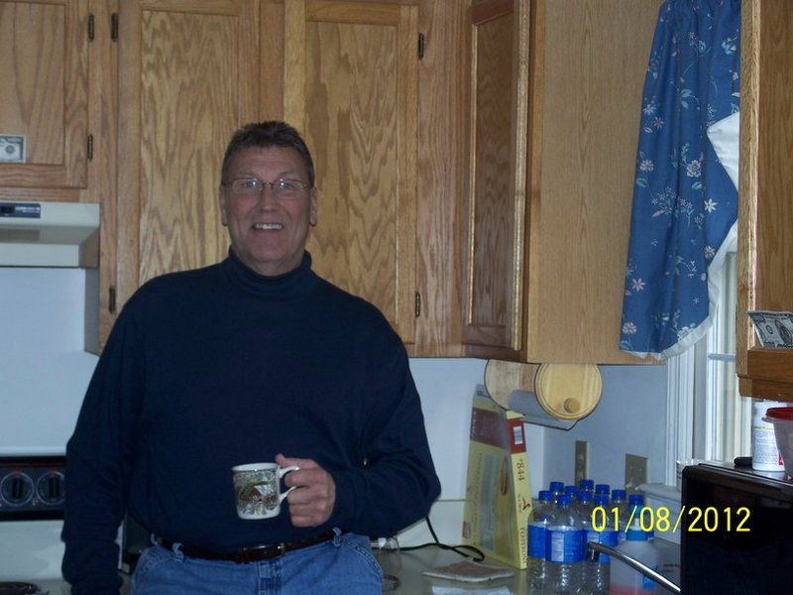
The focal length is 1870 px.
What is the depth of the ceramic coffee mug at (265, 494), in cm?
312.0
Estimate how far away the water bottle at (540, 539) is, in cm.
410.1
